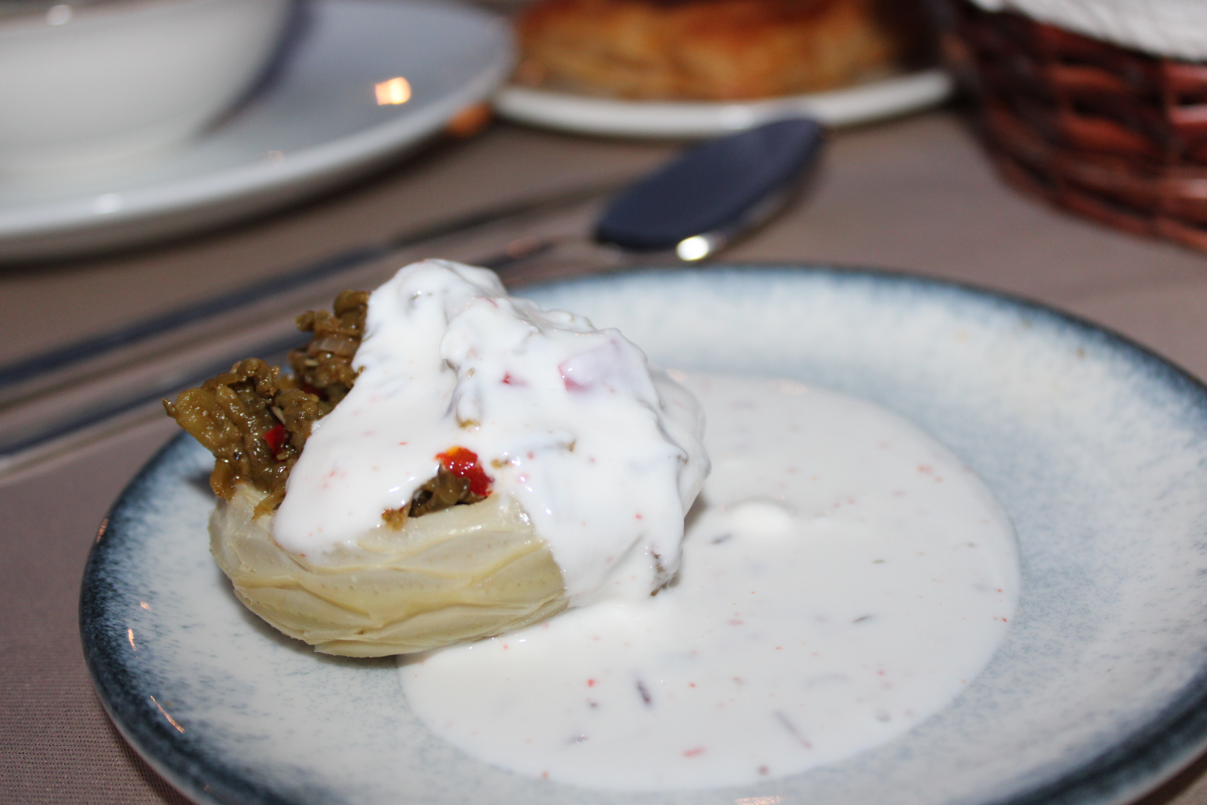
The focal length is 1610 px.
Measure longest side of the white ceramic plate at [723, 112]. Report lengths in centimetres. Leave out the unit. 13.3
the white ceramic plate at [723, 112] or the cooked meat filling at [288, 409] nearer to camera cooked meat filling
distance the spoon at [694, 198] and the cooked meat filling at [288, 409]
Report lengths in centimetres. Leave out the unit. 17.4
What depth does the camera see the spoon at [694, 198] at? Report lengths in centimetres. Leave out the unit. 41.2
